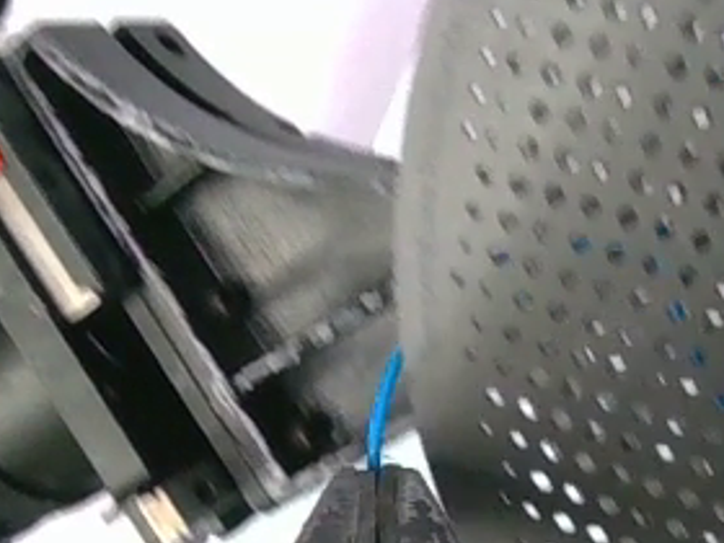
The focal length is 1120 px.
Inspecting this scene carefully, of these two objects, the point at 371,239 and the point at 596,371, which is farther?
the point at 371,239

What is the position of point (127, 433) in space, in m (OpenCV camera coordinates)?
(-0.042, 0.029, 0.200)

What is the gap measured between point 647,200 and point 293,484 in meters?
0.102

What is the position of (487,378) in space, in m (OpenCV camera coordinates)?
(0.016, 0.014, 0.139)

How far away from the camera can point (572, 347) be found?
0.134m

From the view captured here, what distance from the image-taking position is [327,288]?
207 millimetres

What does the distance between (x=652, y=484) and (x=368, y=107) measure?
1.986 feet

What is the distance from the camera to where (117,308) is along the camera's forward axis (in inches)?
8.11

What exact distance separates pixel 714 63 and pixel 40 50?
130 mm

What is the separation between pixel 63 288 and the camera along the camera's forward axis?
0.663 ft

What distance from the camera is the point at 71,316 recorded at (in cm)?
20.3

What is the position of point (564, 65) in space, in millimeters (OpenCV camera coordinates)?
(23, -23, 127)

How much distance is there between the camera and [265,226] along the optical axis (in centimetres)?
20.8

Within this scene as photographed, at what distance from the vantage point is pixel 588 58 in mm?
126

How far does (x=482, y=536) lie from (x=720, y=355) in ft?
0.127

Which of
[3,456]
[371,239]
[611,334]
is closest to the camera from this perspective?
[611,334]

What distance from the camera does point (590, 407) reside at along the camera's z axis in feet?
0.443

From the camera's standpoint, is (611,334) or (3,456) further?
(3,456)

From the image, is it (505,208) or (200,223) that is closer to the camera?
(505,208)

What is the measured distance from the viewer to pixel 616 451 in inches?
5.32

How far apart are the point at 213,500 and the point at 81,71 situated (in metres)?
0.081

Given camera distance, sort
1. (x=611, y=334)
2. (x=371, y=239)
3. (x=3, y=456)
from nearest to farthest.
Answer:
(x=611, y=334) < (x=371, y=239) < (x=3, y=456)

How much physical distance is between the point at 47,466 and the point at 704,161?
0.155 m
